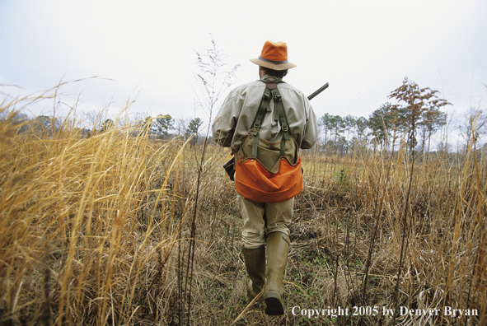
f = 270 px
- Estimate the camera's range to the khaki jacket.
A) 1.7 m
B) 7.9 m
C) 4.8 m
D) 2.9 m
- A
- In this picture, how far from the camera is the orange hunting hat?
A) 0.9 m
B) 1.9 m
C) 0.2 m
D) 0.4 m
- B
- What's the distance from my viewpoint to the point at (419,279)?
A) 0.8 m
B) 0.2 m
C) 1.8 m
D) 0.4 m
- C
- Compute the depth of the rubber boot near (275,272) in camera coordinates.
A) 0.9 m
B) 5.3 m
C) 3.0 m
D) 1.7 m
- D
- Roughly how far is the khaki jacket near (270,128) from the orange hunting hat near (273,56) in the actual scene?
A) 0.8 m
B) 0.5 m
- B
- The tan pants is how far from the camera?
A) 2.9 m
B) 1.2 m
C) 1.8 m
D) 0.8 m
- C
- how far the tan pants near (263,220) from the harness strap near (276,116)
A) 0.7 m
B) 0.3 m
C) 0.1 m
- A
